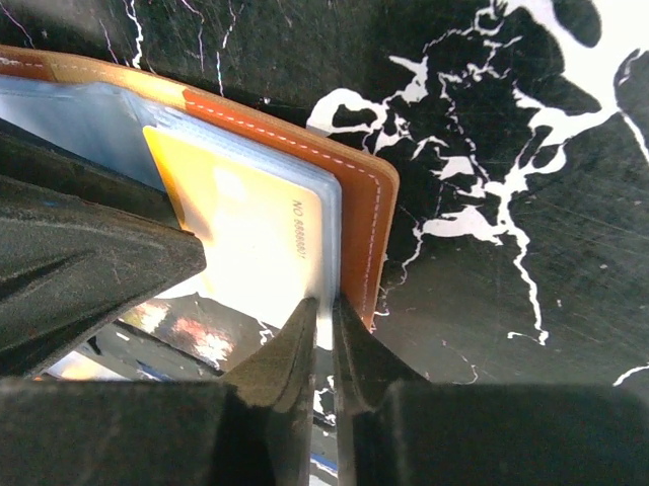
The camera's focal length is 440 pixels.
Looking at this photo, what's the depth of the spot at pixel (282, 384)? 7.5 cm
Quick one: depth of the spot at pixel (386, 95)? 9.0 cm
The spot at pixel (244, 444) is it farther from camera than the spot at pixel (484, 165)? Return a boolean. false
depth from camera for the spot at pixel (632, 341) 10.8 cm
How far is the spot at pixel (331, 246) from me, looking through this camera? 11.8 cm
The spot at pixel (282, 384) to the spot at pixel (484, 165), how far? 6.0 cm
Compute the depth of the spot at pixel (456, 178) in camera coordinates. 9.7 cm
